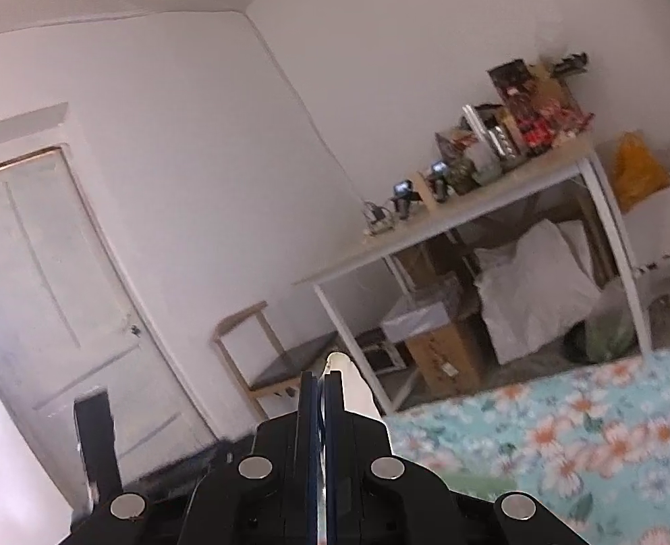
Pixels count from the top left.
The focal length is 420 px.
Please tell me the depth of the spot at <208, 230> as seen from the camera. Give it in feet. Answer in a sentence. -> I'd estimate 6.9ft.
which is deeper the spot at <606, 69> or the spot at <567, 483>
Tell me briefly. -> the spot at <606, 69>
Estimate the camera's range to the spot at <200, 369>. Give it in feet. Tell me briefly. -> 6.1ft or so.
At what distance from the camera does the spot at <175, 181> appear in feet? Answer in a sentence. -> That's 6.7ft.
Please tell me the depth of the spot at <3, 277> as seen from the camera. Give it in feet. Tell me briefly. -> About 4.8ft from the camera.
What's the camera depth reading for the spot at <142, 310> in feet? Tell me briefly. -> 6.0ft from the camera.
